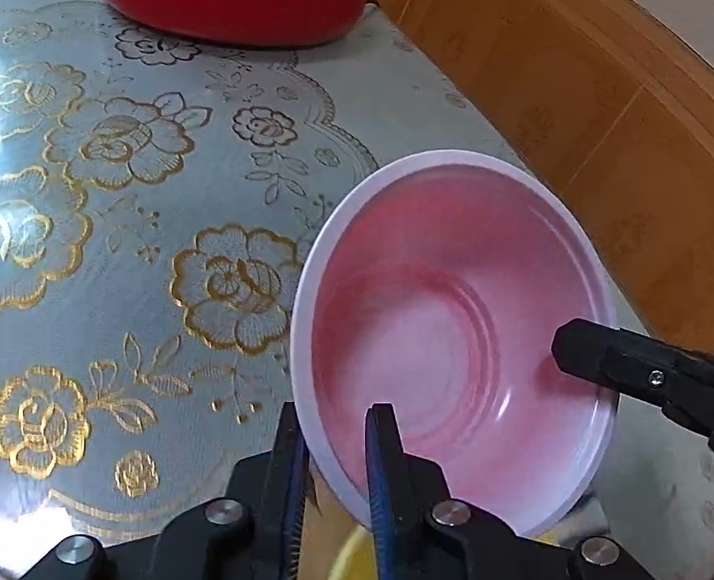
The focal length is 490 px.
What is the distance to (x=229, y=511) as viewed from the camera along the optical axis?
77mm

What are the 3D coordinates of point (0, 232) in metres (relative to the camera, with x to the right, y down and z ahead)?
(-0.223, -0.036, 0.244)

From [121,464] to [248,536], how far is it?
16.3cm

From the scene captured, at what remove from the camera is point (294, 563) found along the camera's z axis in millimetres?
75

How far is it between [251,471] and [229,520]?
0.063ft

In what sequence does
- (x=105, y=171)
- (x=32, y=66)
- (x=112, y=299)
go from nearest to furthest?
(x=112, y=299)
(x=105, y=171)
(x=32, y=66)

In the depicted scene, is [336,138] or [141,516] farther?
[336,138]

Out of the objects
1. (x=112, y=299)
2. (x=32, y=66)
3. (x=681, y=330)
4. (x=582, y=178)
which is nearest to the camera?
(x=112, y=299)

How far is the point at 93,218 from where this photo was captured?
275mm

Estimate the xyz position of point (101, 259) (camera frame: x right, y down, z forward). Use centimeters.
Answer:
(-15.1, -1.8, 26.1)

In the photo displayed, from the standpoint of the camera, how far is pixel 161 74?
38.4 centimetres

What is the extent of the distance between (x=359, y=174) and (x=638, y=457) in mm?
316

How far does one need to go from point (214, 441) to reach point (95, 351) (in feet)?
0.26

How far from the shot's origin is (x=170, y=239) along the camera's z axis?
288 mm

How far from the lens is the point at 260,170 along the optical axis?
35.0 cm

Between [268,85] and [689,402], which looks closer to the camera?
[689,402]

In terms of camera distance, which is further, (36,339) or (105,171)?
(105,171)

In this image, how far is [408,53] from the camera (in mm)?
574

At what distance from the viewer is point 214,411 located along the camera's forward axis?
0.24 meters

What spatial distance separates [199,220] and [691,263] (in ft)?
3.43

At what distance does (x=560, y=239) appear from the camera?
0.534 ft

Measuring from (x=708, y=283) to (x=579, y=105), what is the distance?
21.12 inches

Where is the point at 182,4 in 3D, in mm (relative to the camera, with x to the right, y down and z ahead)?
(-166, -277, 391)
